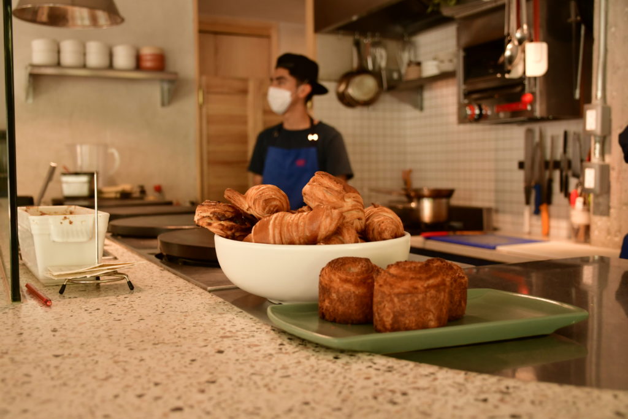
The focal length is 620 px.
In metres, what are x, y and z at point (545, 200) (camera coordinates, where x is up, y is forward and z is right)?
(0.05, 3.25, 1.21)

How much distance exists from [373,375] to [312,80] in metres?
2.84

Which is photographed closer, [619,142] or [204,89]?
[619,142]

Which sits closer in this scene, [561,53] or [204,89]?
[561,53]

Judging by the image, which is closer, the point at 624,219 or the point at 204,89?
the point at 624,219

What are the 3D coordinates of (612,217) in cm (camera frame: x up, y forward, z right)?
(-3, 256, 124)

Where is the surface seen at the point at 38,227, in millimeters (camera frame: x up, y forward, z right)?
(-29, 1004, -447)

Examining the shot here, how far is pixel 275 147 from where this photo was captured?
3.38m

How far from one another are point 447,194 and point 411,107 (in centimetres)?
118

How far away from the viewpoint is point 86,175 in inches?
136

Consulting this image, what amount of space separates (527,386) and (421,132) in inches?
152

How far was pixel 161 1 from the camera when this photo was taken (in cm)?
432

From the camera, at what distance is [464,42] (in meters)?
3.26

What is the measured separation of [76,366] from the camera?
0.62m

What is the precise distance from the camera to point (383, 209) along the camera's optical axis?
0.91m

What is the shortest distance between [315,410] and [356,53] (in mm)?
3787

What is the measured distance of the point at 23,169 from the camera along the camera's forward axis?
13.1ft

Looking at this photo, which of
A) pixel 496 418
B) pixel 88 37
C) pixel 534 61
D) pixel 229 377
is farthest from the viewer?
pixel 88 37

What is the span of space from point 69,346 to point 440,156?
12.0ft

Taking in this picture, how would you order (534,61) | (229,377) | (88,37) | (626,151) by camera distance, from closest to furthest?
(229,377) < (626,151) < (534,61) < (88,37)

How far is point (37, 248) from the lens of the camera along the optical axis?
1016 millimetres

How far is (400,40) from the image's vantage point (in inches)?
167

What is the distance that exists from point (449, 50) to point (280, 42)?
7.59ft
